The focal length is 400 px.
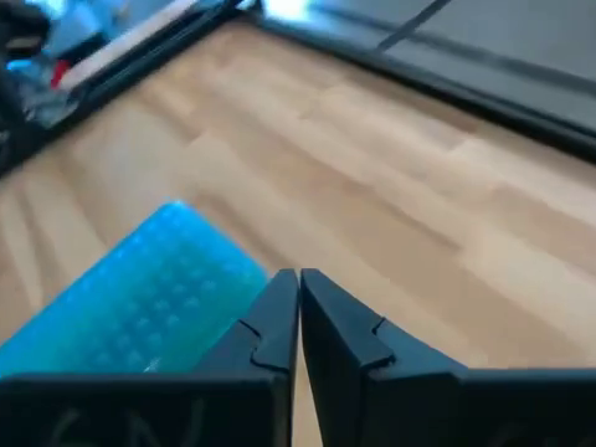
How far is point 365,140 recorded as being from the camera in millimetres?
417

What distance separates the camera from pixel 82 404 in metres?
0.033

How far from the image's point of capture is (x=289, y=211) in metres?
0.385

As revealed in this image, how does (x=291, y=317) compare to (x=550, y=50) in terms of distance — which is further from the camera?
(x=550, y=50)

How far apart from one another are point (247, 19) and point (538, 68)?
417mm

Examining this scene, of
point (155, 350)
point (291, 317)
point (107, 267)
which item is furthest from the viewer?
point (107, 267)

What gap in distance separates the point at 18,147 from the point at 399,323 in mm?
564

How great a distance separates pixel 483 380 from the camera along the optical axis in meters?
0.037

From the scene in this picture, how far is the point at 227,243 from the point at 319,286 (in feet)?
0.758

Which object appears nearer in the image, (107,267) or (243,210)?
(107,267)

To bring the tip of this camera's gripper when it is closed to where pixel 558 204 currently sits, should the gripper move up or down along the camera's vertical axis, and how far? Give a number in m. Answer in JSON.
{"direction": "up", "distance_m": 0.033}

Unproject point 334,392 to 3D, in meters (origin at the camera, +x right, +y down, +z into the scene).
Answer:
(0.007, 0.031, 0.076)

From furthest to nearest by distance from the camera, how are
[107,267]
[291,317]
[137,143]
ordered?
[137,143] > [107,267] > [291,317]

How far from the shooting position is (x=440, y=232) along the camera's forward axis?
33.8 cm

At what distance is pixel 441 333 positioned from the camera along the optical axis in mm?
291

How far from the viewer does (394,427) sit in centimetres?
5.2

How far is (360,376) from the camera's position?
6.2cm

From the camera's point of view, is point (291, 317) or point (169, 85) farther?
point (169, 85)

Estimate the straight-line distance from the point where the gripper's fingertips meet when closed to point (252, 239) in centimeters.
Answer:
27.0

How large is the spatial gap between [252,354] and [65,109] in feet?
2.090

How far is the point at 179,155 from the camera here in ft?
1.563

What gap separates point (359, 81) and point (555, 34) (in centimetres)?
21.1

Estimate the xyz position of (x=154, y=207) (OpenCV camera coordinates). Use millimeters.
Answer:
(-157, -17, 431)

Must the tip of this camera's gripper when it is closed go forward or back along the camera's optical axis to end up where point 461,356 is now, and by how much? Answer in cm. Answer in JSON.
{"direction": "forward", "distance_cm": 17.0}

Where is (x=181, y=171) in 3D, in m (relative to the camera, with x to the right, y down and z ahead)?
(-0.134, -0.059, 0.457)

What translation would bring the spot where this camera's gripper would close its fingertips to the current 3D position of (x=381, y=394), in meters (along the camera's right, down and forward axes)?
(0.009, 0.005, -0.054)

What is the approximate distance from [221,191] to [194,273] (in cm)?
14.0
